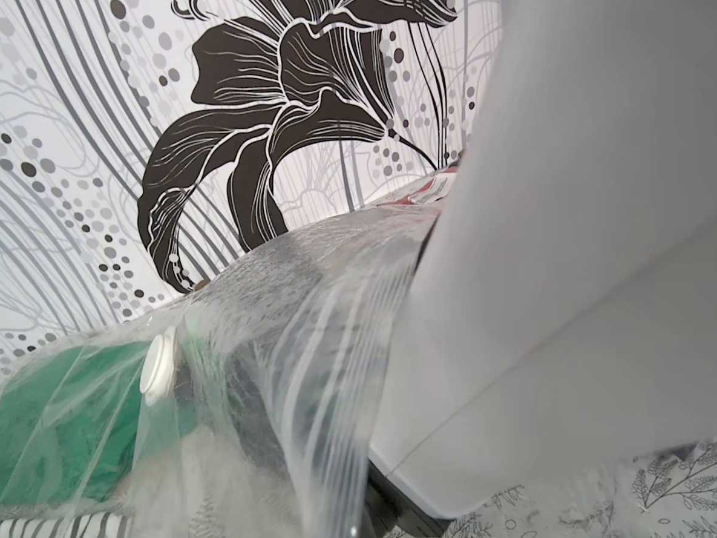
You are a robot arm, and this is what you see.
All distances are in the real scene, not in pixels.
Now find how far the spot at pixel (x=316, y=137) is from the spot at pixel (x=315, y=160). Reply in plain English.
I get 2.9 cm.
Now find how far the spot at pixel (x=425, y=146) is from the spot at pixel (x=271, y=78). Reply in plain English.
I get 24.3 cm.
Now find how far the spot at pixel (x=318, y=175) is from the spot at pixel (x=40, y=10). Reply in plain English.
I get 34.6 cm.
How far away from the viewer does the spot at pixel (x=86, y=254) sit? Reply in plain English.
53.3 cm from the camera.
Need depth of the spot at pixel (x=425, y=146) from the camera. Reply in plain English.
It's roughly 63.5 cm from the lens.
